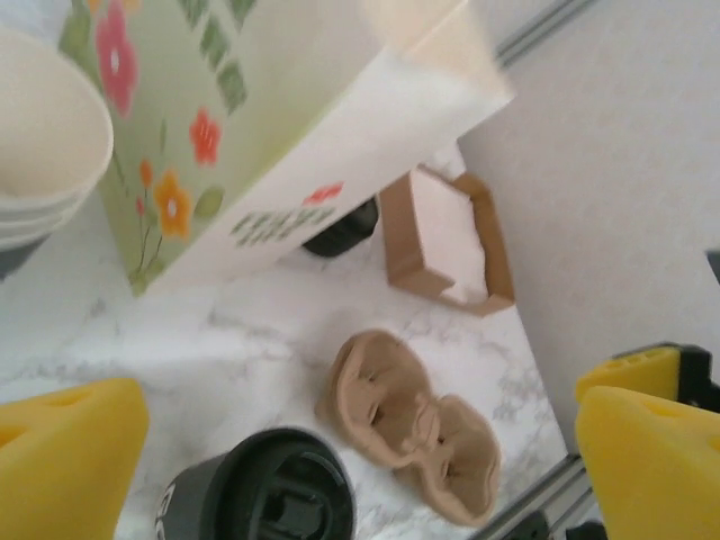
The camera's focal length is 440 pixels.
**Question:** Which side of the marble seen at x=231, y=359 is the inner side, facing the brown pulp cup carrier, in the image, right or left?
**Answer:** right

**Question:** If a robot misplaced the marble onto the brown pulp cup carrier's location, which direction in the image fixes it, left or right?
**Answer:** left

